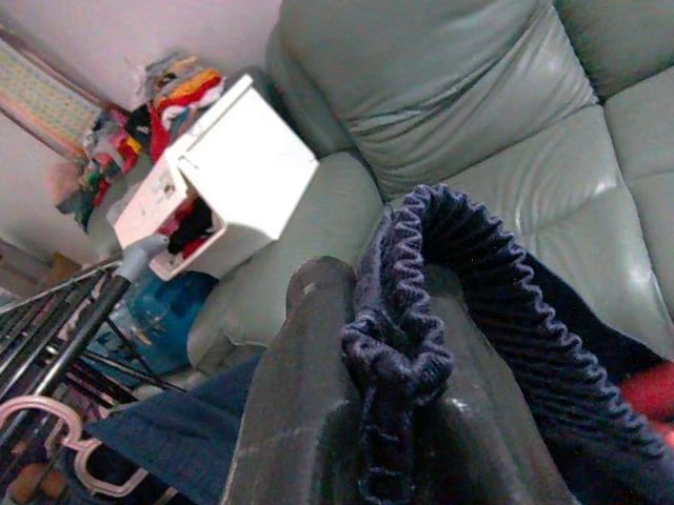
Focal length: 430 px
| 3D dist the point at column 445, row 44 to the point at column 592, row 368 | 84 centimetres |
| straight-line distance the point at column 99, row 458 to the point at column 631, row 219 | 66 centimetres |
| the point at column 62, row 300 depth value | 59 centimetres |
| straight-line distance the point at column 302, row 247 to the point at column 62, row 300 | 43 centimetres |
